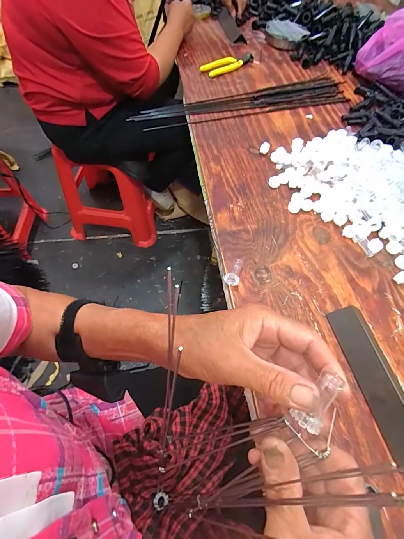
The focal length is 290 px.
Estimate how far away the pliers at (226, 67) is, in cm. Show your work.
Edges: (200, 72), (253, 56)
Physical size across the view ≈ 14.9 cm
Size in pixels = sqrt((253 - 200)^2 + (72 - 56)^2) = 55 px
Depth = focal length * physical size / size in pixels = 290 * 14.9 / 55 = 78.6 cm
